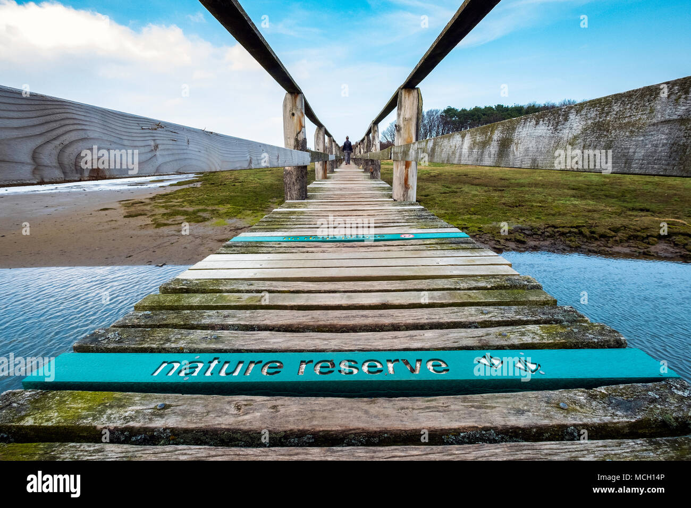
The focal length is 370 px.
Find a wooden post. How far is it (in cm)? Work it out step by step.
Pixel: (406, 137)
Edge pixels: (403, 200), (410, 89)
Span in the image = √((410 − 403)² + (200 − 89)²) = 111 px
Physical span ≈ 100.0 cm
Distance from the camera = focal length × physical span / span in the image = 370 × 100.0 / 111 = 333.3 cm
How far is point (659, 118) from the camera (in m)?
0.846
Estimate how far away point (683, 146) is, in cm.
82.1
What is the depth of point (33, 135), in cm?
84.8
